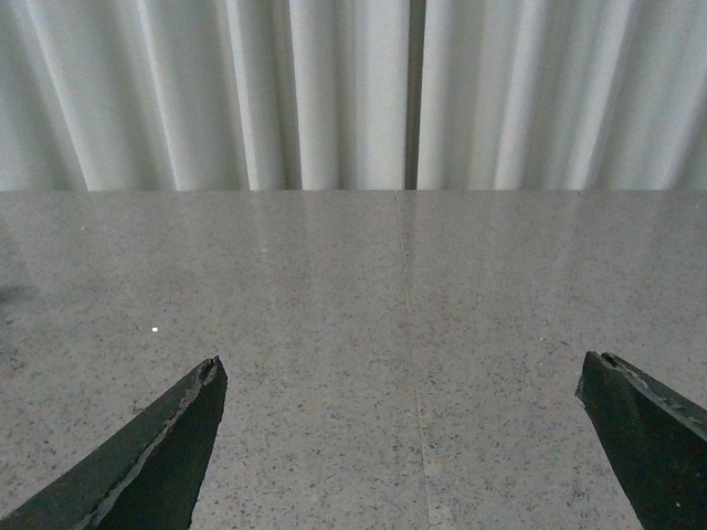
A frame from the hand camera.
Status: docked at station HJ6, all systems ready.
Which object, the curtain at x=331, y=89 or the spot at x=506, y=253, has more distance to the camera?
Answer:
the curtain at x=331, y=89
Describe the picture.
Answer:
Two dark gripper fingers reach in over a bare, speckled grey surface, with pale pleated drapes behind it.
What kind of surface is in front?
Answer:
A speckled grey stone-like surface
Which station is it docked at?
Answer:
HJ6
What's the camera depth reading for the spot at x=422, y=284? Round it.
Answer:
about 43 cm
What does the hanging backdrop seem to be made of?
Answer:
Fabric
